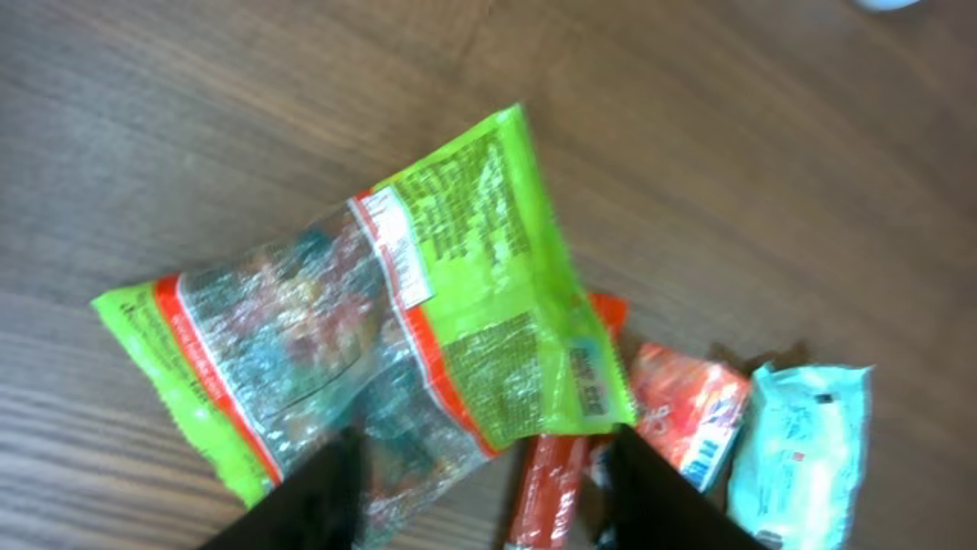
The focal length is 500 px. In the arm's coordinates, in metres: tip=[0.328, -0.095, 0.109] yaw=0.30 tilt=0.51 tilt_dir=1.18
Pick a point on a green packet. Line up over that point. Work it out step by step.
Green packet: pixel (405, 321)
Where the gripper would land: (399, 346)
Gap right in the picture ≈ 0.002 m
Gap up in the picture ≈ 0.010 m
Picture right, in the arm's axes = (cos(yaw), sin(yaw)) = (cos(0.30), sin(0.30)) = (0.955, 0.296)
Picture up, in the arm's axes = (-sin(yaw), cos(yaw)) = (-0.296, 0.955)
Move = gap right × picture right + gap up × picture up = 0.002 × (0.955, 0.296) + 0.010 × (-0.296, 0.955) = (-0.001, 0.010) m
Target = tip + move = (0.328, -0.095) + (-0.001, 0.010) = (0.327, -0.085) m
Distance to move = √((-0.001)² + 0.010²) = 0.010 m
Lined up already (within 0.02 m)? 0.010 < 0.02, so yes
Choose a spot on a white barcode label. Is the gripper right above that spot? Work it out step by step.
White barcode label: pixel (385, 207)
Where the gripper would land: (399, 346)
Gap right in the picture ≈ -0.007 m
Gap up in the picture ≈ 0.052 m
Picture right, in the arm's axes = (cos(yaw), sin(yaw)) = (cos(0.30), sin(0.30)) = (0.955, 0.296)
Picture up, in the arm's axes = (-sin(yaw), cos(yaw)) = (-0.296, 0.955)
Move = gap right × picture right + gap up × picture up = -0.007 × (0.955, 0.296) + 0.052 × (-0.296, 0.955) = (-0.022, 0.048) m
Target = tip + move = (0.328, -0.095) + (-0.022, 0.048) = (0.306, -0.047) m
Distance to move = √((-0.022)² + 0.048²) = 0.053 m
Lined up (within 0.02 m)? 0.053 ≥ 0.02, so no
